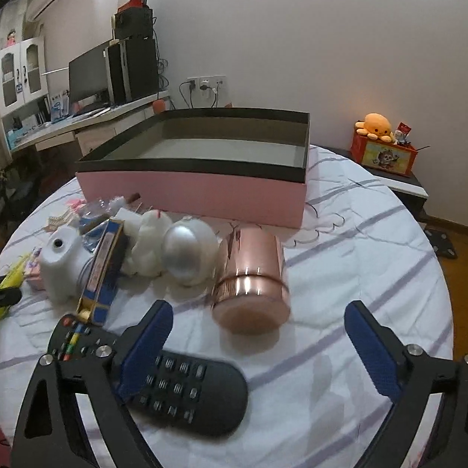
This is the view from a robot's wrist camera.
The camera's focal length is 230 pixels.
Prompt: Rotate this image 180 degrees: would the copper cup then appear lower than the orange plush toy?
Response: no

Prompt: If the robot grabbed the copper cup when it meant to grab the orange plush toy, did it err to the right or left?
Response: left

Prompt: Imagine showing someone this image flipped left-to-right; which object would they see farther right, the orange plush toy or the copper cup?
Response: the copper cup

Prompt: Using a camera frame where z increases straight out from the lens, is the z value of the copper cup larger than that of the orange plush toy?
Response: no

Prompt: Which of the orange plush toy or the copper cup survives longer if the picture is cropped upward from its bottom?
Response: the orange plush toy

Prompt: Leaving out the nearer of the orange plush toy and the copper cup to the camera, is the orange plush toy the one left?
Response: yes

